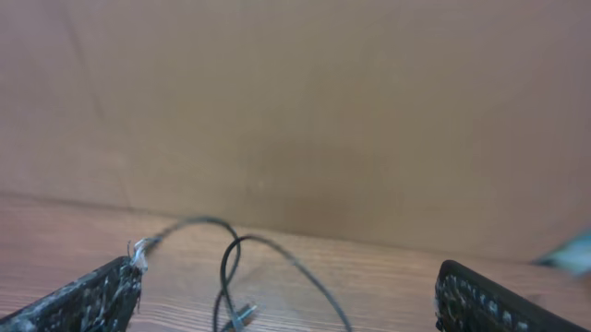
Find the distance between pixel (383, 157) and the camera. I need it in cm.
Measured from the camera, pixel (383, 157) is 36.2 cm away.
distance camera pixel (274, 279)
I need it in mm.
From the lens, pixel (274, 279) is about 424 mm away.
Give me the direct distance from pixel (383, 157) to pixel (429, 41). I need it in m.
Straight-line distance, pixel (383, 157) to pixel (429, 41): 0.141 m.
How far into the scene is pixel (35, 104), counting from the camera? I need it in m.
In this image, the depth of pixel (35, 104) is roughly 0.342 m.
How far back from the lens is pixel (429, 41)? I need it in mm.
The estimated depth of pixel (429, 41) from the camera is 264 mm.
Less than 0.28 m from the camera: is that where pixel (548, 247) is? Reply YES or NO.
NO
